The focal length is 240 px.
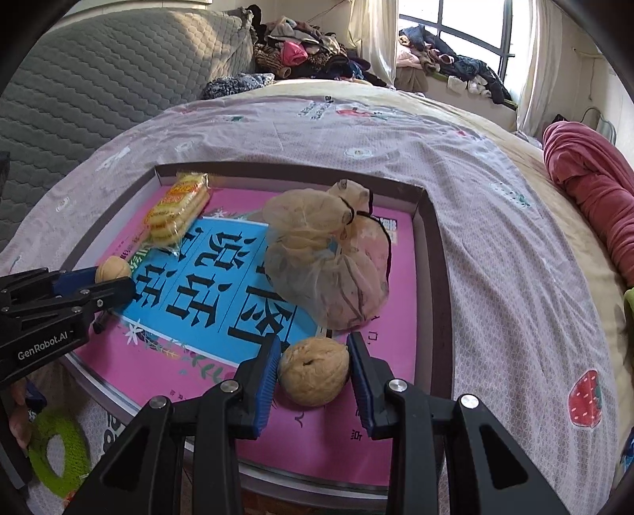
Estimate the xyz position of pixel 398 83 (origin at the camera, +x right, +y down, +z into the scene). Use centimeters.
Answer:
(76.6, -177.1, 160.4)

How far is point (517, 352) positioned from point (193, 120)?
25.56 inches

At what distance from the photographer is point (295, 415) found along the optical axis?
0.108m

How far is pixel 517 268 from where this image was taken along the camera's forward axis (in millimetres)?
171

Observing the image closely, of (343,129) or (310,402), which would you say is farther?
(343,129)

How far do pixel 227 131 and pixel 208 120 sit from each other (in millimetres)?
130

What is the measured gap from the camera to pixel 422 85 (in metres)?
1.597

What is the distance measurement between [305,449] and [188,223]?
186 mm

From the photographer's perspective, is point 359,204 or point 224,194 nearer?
point 359,204

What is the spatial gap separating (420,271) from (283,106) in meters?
0.499

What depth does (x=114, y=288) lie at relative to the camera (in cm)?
12.3

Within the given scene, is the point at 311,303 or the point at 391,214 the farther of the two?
the point at 391,214

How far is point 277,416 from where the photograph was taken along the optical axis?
0.354 feet

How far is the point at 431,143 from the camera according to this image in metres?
0.330

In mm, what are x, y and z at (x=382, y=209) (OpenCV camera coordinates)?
(61, -61, 207)

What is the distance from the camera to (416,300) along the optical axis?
150 mm

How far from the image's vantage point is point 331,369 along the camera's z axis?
98mm
